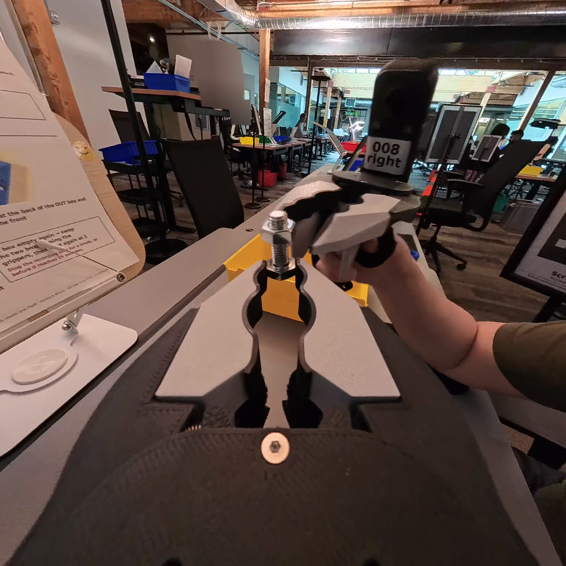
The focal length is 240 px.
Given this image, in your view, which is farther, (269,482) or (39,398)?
(39,398)

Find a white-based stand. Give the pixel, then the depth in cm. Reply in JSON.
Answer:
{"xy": [97, 365], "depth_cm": 37.3}

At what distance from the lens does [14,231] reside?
10.29 inches

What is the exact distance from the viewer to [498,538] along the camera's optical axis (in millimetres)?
42

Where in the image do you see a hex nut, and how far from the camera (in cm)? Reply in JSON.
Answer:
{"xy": [277, 229], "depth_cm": 11.8}

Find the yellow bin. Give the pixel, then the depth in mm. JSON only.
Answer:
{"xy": [275, 301], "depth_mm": 488}

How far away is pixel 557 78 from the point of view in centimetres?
467.6

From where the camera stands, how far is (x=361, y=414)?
2.39 inches

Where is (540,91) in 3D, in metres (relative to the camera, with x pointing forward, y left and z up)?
(4.777, -5.186, 3.846)

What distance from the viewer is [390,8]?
13.044 ft

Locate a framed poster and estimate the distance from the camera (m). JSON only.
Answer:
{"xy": [545, 245], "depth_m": 0.618}

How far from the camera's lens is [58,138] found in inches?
11.83

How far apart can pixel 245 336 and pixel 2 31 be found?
17.051 ft

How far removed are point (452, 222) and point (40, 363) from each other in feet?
8.071

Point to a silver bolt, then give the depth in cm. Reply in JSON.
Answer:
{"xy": [279, 251], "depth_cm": 12.8}

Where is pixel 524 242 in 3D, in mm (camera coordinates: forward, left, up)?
(653, -664, 111)

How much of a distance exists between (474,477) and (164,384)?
7.6 centimetres

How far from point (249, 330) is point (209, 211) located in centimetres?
105.6

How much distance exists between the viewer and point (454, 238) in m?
3.011

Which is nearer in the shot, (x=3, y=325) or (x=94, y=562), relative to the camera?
(x=94, y=562)

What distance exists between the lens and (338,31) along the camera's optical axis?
4.772 m

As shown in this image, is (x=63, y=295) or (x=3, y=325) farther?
(x=63, y=295)

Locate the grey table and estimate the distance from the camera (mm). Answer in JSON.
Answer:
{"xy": [183, 284], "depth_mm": 583}
